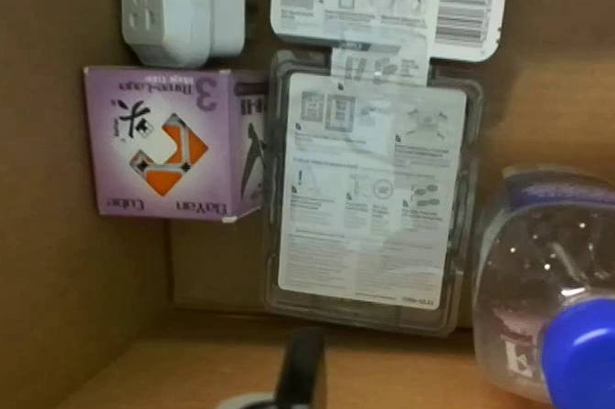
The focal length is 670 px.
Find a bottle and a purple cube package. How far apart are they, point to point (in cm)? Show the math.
Bottle: at (586, 264), depth: about 18.9 cm
Purple cube package: at (175, 120), depth: about 27.0 cm
Gap in the image plane: about 15.4 cm
Depth gap = 27.0 - 18.9 = 8.1 cm
Total distance = sqrt(gap in the image plane^2 + depth gap^2) = sqrt(15.4^2 + 8.1^2) = 17.4 cm
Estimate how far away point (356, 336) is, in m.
0.34
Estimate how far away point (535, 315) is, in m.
0.19
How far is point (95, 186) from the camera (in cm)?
28.6
